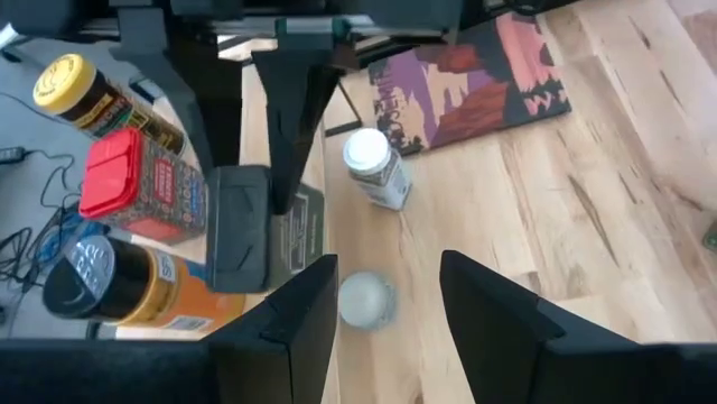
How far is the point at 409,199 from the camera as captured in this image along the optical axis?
0.42 meters

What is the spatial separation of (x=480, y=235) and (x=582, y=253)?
96 mm

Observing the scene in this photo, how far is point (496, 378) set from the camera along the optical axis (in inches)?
2.87

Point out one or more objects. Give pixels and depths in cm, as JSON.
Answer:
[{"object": "white-capped jar", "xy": [375, 168], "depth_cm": 33.3}, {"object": "red tin", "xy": [140, 185], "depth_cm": 25.3}, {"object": "small white-lidded jar", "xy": [366, 302], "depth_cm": 36.2}, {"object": "yellow-capped jar", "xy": [78, 94], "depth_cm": 26.9}]

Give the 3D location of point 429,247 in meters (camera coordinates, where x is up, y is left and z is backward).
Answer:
(-0.045, -0.074, -0.396)

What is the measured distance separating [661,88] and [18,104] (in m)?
3.20

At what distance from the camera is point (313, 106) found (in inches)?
6.15

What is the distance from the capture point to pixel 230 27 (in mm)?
152

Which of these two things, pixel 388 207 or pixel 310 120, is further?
pixel 388 207

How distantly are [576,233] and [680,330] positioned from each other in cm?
11.0

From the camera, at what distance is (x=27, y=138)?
2.13m

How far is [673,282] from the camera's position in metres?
0.32

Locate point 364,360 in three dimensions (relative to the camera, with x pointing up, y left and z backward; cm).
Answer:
(-15.9, -0.3, -37.3)

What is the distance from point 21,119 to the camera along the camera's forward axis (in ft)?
7.30

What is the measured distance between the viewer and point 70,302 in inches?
6.98

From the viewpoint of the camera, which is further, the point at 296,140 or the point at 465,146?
the point at 465,146

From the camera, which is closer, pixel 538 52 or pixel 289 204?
pixel 289 204

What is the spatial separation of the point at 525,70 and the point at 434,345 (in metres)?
0.33
